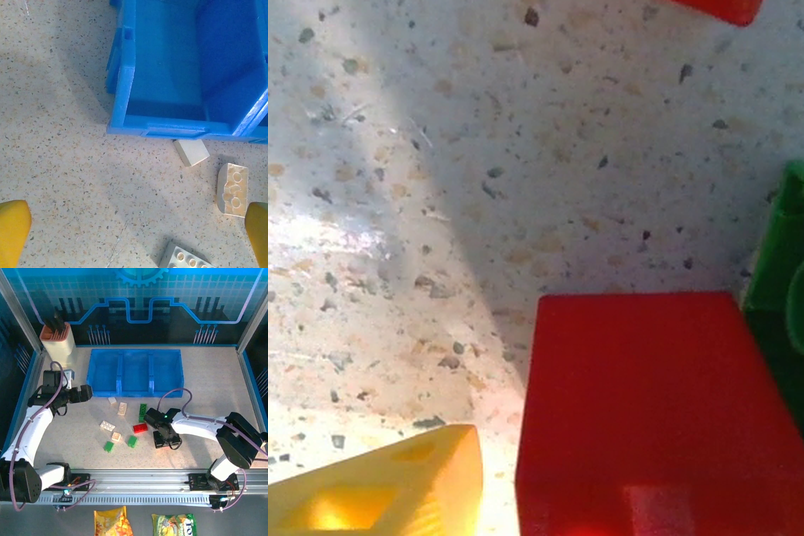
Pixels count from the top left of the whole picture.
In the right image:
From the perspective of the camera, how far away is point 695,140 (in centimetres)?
7.8

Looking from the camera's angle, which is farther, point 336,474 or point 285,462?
point 285,462

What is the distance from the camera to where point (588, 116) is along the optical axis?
0.077 meters

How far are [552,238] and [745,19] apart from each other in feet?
0.141

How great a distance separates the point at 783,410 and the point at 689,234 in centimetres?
3.0

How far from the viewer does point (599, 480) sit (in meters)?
0.060

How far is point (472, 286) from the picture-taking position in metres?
0.091

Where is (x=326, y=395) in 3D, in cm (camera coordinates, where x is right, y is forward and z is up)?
(-3.7, 10.3, -2.2)

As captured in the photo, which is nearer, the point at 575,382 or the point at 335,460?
the point at 575,382

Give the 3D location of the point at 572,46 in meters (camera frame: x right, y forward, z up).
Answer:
(0.005, 0.073, 0.030)

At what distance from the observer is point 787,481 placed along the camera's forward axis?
0.058 m

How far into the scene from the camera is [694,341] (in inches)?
3.05

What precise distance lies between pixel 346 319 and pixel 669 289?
0.053 m

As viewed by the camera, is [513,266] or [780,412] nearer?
[780,412]

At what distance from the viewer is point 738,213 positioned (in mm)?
82

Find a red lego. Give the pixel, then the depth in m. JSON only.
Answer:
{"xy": [645, 391], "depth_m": 0.070}

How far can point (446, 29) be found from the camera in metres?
0.074

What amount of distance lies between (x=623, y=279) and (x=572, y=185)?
0.058 ft
